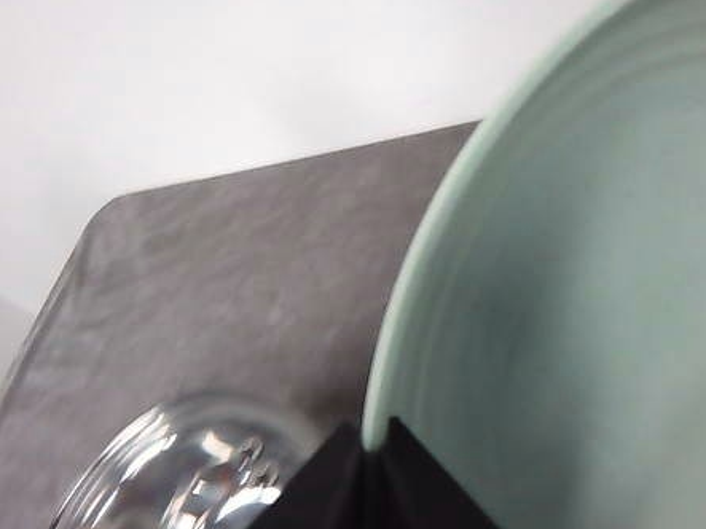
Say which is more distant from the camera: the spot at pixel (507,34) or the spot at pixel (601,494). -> spot at pixel (507,34)
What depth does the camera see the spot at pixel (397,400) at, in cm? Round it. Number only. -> 13
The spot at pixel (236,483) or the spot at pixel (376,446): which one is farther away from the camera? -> spot at pixel (236,483)
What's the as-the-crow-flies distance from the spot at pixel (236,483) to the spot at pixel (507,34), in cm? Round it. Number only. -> 41
